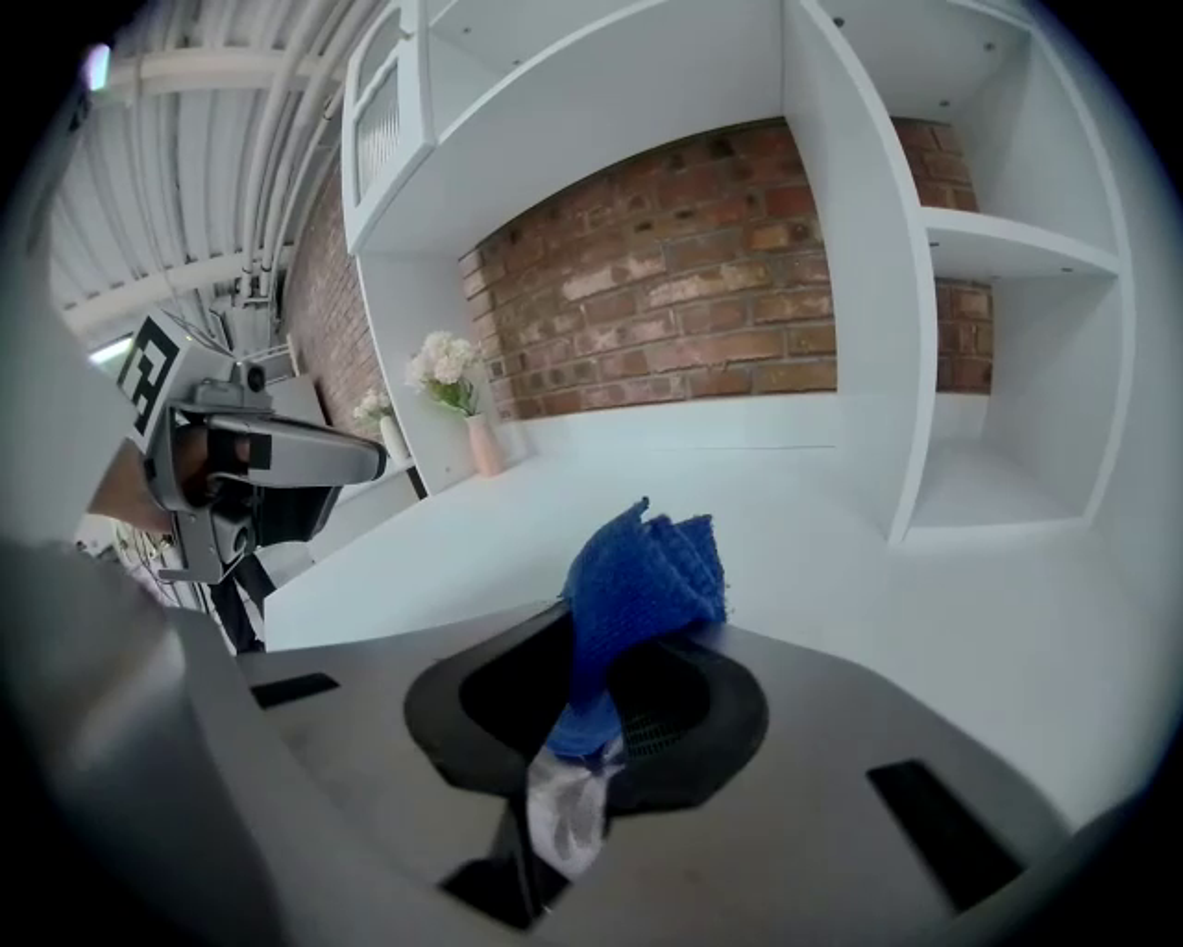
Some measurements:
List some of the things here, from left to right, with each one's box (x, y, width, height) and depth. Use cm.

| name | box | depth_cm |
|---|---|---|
| white flower bouquet | [353, 390, 41, 34] | 98.9 |
| white flower bouquet | [407, 331, 70, 87] | 40.5 |
| pink vase | [466, 414, 39, 63] | 55.4 |

